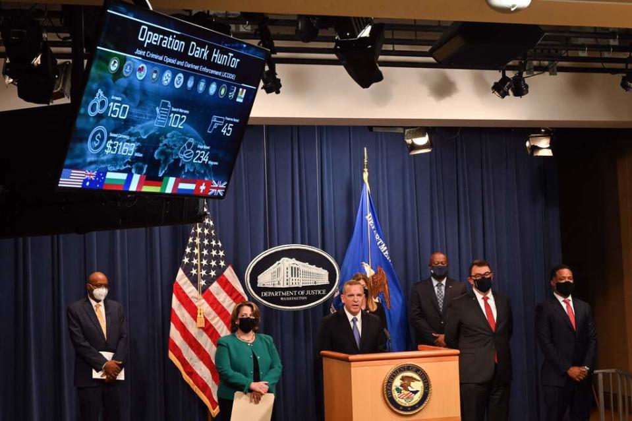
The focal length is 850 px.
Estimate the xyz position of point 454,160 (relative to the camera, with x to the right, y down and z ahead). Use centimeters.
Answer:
(156, -56, 958)

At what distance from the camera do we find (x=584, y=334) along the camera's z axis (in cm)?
726

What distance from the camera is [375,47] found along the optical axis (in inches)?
210

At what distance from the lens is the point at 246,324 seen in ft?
21.0

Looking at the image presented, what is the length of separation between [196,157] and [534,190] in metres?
6.83

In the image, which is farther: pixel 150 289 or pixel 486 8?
pixel 150 289

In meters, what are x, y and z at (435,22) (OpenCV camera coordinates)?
(1.08, -1.70, 7.66)

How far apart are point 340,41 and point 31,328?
176 inches

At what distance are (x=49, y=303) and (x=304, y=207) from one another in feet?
8.92

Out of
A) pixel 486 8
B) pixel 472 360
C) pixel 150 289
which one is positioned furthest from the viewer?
pixel 150 289

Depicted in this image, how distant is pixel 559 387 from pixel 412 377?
1825 millimetres

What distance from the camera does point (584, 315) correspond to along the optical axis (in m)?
7.31

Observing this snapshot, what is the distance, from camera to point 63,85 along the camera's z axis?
19.0 feet

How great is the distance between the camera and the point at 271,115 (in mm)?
7621

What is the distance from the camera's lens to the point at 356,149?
30.2 ft

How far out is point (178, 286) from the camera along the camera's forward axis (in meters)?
8.05

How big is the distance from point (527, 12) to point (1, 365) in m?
5.88

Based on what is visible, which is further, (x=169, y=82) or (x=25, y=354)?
(x=25, y=354)

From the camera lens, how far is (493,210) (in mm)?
9633

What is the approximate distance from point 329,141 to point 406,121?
1236 millimetres

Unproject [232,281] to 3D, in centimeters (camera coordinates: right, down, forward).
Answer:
(-80, 69, 823)

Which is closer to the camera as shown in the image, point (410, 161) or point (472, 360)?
point (472, 360)

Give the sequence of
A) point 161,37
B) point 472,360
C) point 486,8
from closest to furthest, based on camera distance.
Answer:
1. point 161,37
2. point 486,8
3. point 472,360
